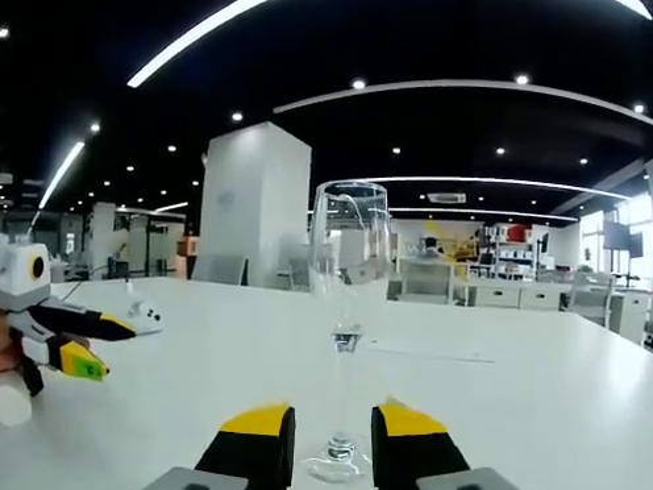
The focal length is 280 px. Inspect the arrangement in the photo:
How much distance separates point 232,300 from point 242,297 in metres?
0.091

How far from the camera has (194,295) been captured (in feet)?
3.483

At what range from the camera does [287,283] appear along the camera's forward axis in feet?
9.503

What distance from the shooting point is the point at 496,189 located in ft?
15.188

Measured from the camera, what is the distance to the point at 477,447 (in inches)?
7.27

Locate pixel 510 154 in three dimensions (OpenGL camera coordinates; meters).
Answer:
(2.814, 1.474, -3.478)

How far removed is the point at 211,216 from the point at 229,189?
0.429m

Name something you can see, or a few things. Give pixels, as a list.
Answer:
- glass (348, 265)

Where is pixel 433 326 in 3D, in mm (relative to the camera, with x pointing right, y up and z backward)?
(289, -213, -685)

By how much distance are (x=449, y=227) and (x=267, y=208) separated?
3.548 m

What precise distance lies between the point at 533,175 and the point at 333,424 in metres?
5.376

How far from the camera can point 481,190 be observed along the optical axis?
15.776 feet

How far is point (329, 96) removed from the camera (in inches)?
109.08

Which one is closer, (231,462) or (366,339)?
(231,462)

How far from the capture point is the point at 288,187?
10.698ft

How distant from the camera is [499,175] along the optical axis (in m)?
4.213

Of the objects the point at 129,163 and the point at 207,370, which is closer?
the point at 207,370

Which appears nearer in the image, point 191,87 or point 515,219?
point 191,87
